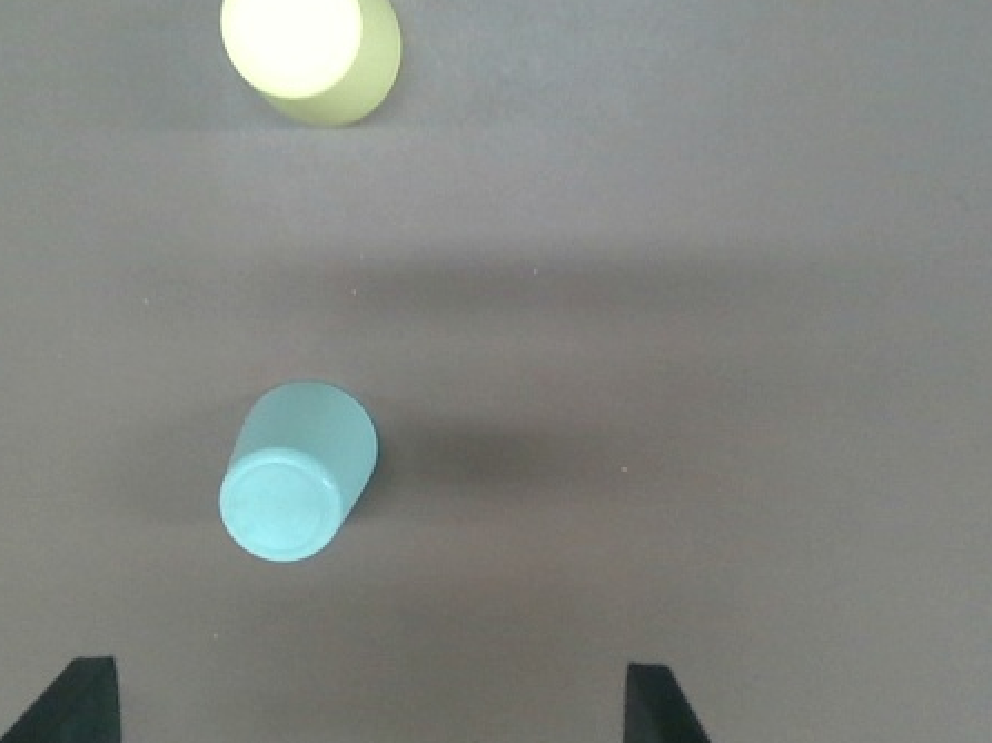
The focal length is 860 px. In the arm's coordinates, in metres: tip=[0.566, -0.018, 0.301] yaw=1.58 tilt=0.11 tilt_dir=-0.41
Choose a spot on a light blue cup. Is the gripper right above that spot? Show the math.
Light blue cup: at (305, 450)
Going straight down, the gripper lands at: (437, 359)
Gap right in the image ≈ -0.057 m
Gap up in the image ≈ -0.027 m
Image right, in the arm's axes = (cos(yaw), sin(yaw)) = (cos(1.58), sin(1.58)) = (-0.009, 1.000)
Image up, in the arm's axes = (-sin(yaw), cos(yaw)) = (-1.000, -0.009)
Move = gap right · image right + gap up · image up = -0.057 · (-0.009, 1.000) + (-0.027) · (-1.000, -0.009) = (0.028, -0.057) m
Goal = tip + move = (0.566, -0.018) + (0.028, -0.057) = (0.594, -0.075) m
Distance to move = √(0.028² + (-0.057)²) = 0.064 m
Lined up (within 0.02 m)? 0.064 ≥ 0.02, so no
